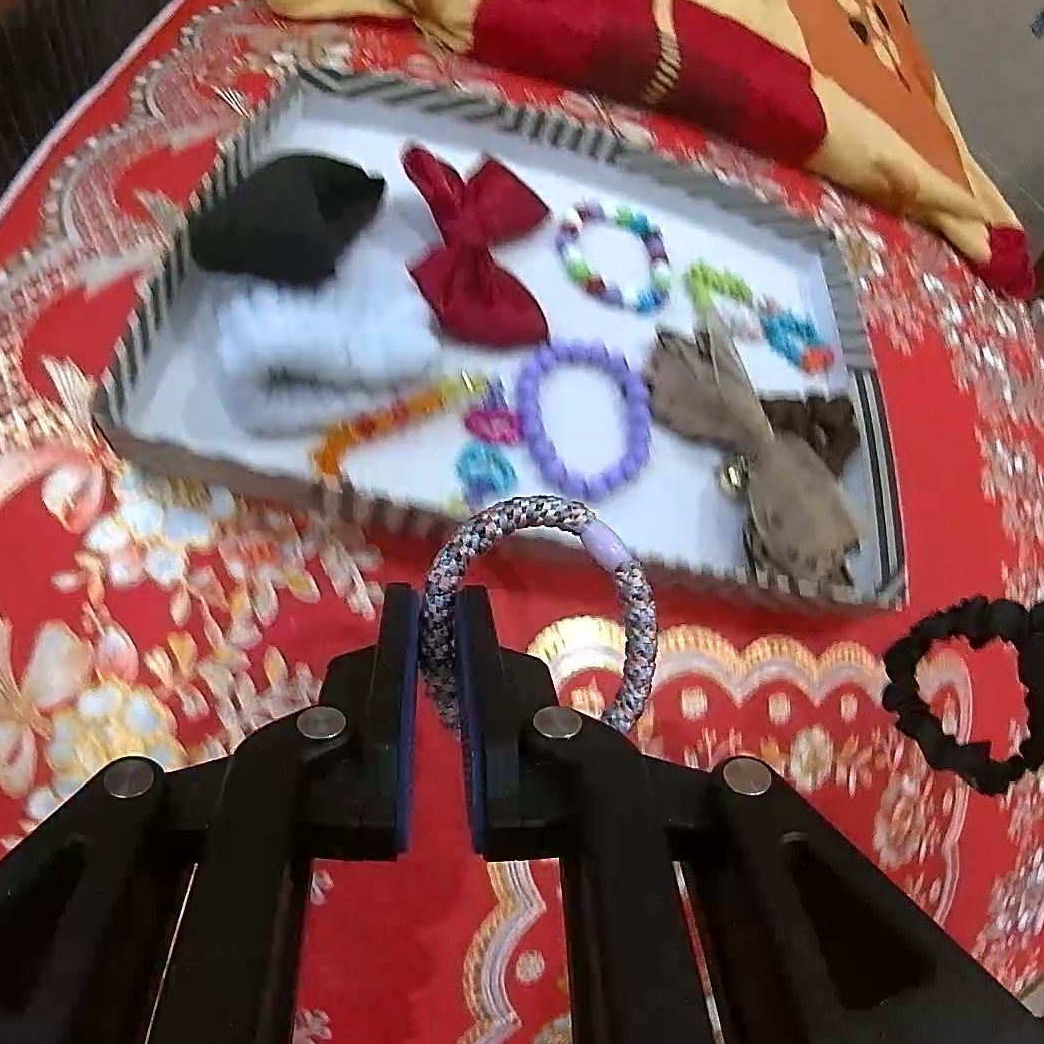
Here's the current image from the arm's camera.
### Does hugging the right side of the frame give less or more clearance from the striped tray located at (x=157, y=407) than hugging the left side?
more

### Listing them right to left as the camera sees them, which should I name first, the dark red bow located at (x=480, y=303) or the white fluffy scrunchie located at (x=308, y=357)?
the dark red bow

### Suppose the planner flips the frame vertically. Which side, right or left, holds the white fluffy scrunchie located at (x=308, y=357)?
left

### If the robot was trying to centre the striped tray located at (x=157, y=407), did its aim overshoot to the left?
no

